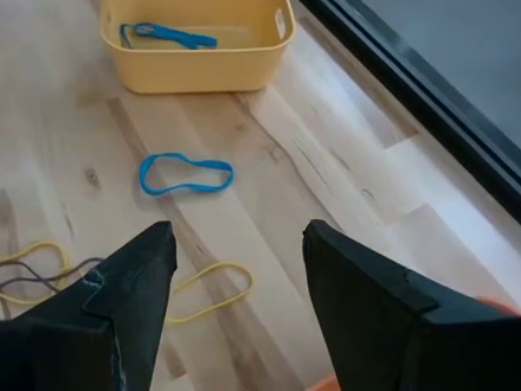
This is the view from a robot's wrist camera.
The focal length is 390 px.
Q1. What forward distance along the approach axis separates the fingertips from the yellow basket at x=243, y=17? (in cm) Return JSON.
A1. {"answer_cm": 30.9}

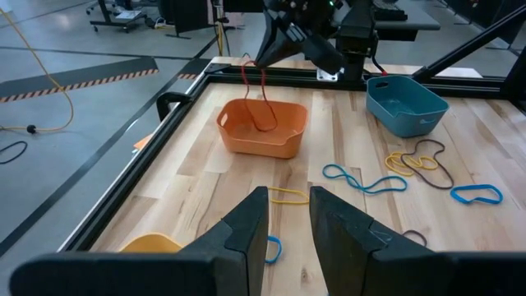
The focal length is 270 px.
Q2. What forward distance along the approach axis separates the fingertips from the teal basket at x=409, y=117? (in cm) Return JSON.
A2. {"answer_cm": 36.8}

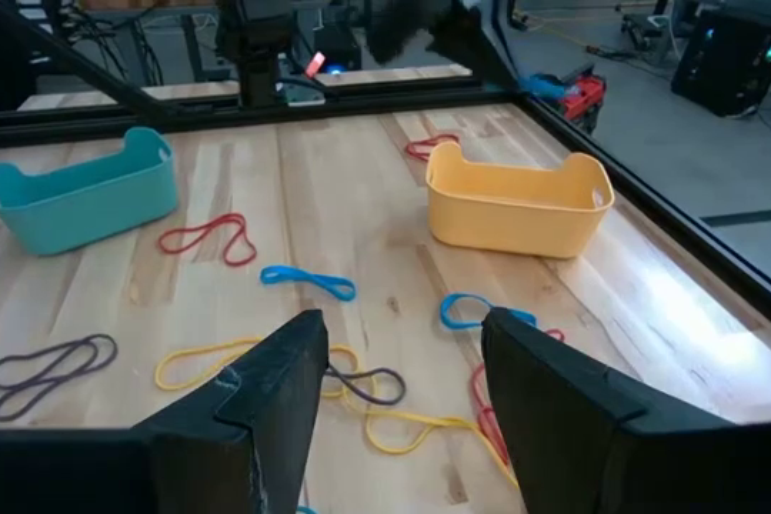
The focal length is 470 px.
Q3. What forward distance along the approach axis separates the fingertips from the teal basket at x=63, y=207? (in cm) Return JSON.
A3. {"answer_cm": 28.4}

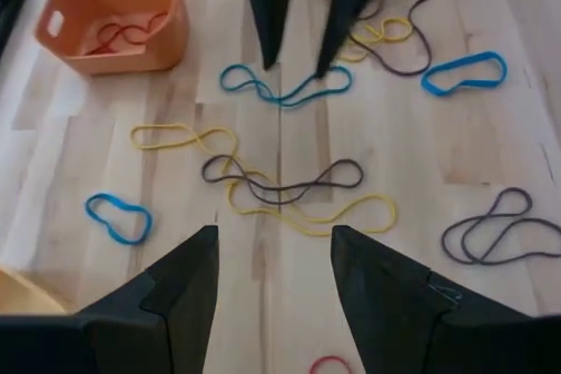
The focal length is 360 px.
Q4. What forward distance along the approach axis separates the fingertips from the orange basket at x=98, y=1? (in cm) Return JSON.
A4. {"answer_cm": 37.3}

